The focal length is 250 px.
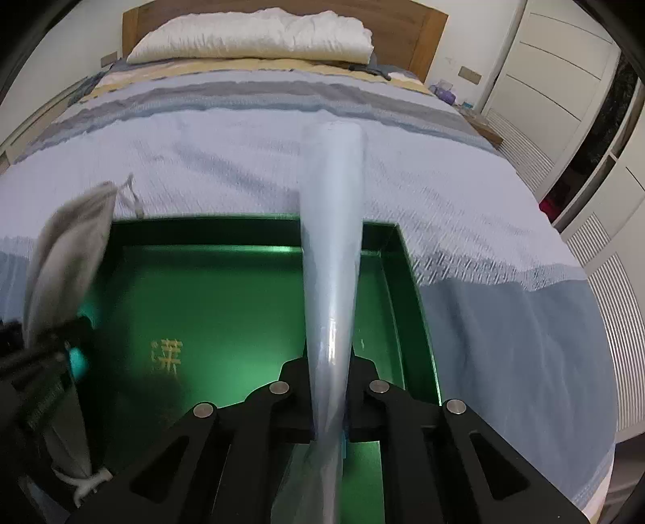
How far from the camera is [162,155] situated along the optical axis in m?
0.246

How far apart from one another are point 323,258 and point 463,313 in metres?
0.137

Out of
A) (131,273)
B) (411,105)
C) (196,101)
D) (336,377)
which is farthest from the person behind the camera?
(411,105)

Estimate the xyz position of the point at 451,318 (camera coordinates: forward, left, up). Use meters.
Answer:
(0.178, -0.099, -0.035)

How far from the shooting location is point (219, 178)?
0.233 m

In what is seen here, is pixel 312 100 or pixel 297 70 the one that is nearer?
pixel 312 100

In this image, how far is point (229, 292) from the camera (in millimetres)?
159

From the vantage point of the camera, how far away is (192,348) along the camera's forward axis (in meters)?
0.135

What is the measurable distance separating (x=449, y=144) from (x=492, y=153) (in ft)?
0.515

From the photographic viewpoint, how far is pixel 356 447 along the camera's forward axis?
120mm

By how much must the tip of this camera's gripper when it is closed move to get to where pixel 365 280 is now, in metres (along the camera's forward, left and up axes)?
(0.052, -0.028, 0.032)

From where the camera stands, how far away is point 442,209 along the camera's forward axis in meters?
0.259

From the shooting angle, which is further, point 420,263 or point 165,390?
point 420,263

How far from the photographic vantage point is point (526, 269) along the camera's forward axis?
234mm

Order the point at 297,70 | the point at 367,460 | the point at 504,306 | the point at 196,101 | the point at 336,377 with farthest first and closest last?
the point at 297,70 → the point at 196,101 → the point at 504,306 → the point at 367,460 → the point at 336,377

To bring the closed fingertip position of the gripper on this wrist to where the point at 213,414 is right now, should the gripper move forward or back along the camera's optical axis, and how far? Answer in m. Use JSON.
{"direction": "back", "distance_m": 0.067}

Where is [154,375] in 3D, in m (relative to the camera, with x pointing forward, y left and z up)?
(0.120, 0.107, -0.064)

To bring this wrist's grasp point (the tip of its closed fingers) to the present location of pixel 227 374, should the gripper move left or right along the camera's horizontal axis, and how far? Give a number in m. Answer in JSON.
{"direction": "left", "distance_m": 0.060}

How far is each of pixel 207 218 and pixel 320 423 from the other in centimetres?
14.2

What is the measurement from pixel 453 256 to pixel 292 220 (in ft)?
0.512

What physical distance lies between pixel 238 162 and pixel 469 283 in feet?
0.894

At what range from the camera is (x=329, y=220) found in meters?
0.130

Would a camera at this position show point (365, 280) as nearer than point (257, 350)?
No

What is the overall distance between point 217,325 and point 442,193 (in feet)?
0.943

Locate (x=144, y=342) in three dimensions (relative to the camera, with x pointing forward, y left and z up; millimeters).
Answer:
(129, 120, -45)

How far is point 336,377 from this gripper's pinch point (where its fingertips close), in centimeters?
3.7

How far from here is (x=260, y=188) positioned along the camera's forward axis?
0.761ft
